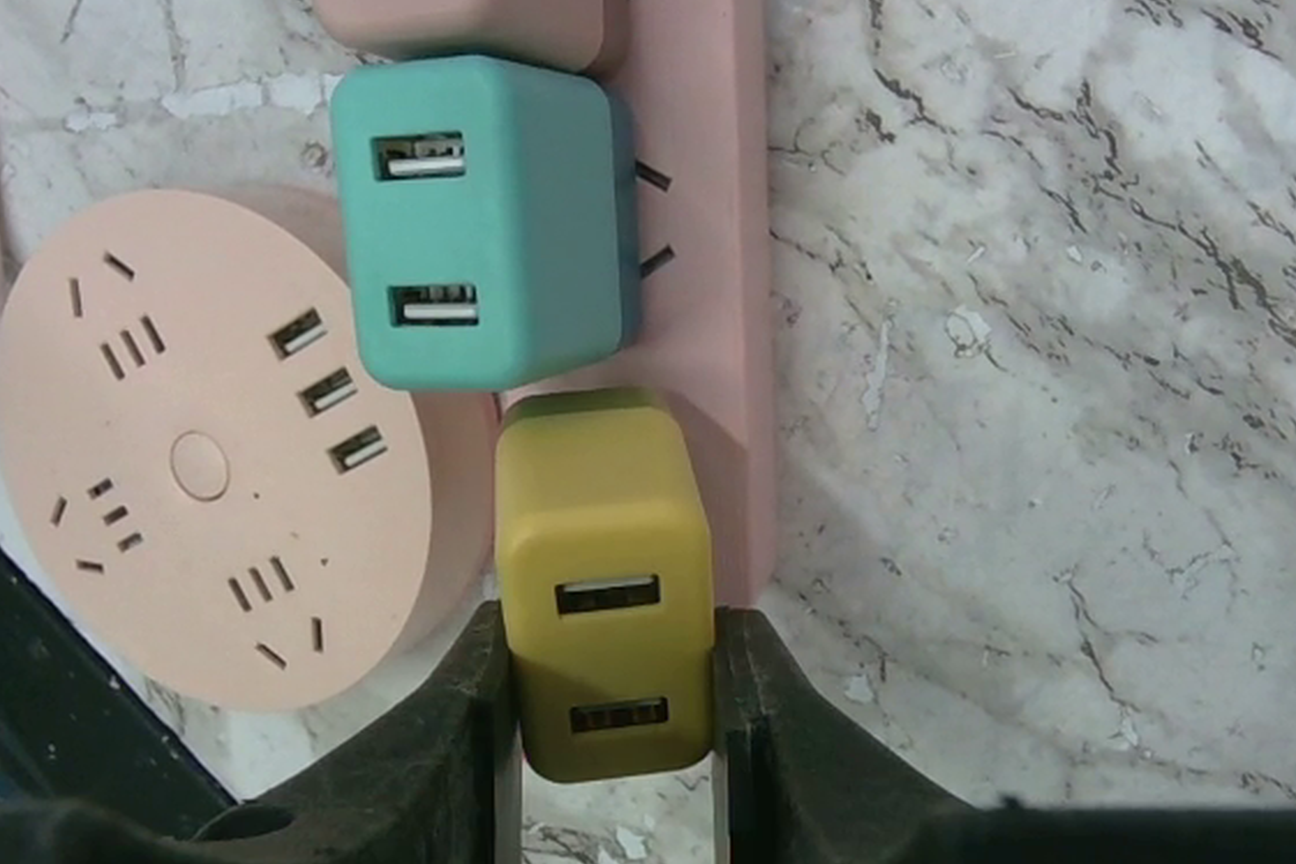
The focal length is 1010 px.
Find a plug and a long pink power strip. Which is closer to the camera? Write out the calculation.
Plug: at (606, 530), depth ≈ 11.8 cm
Long pink power strip: at (687, 79), depth ≈ 15.3 cm
Depths: 11.8 < 15.3
Answer: plug
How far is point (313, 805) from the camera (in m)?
0.077
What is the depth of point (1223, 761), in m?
0.184
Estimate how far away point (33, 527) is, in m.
0.219
